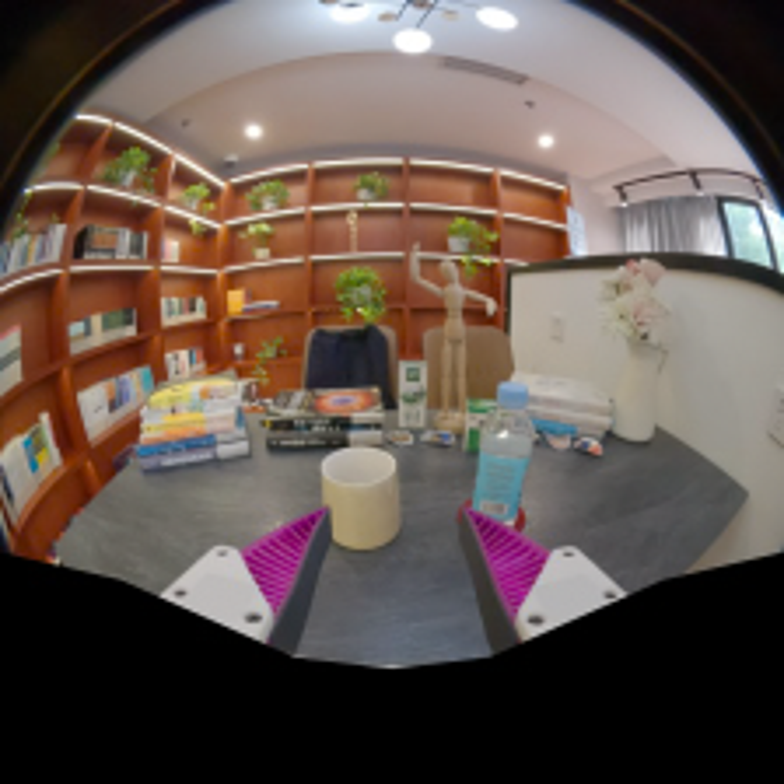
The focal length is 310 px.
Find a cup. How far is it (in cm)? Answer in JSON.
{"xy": [362, 491], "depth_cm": 27.6}
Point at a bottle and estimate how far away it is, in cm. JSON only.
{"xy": [509, 435], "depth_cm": 27.4}
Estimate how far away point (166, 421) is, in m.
0.45
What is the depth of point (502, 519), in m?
0.30
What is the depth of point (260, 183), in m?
2.12
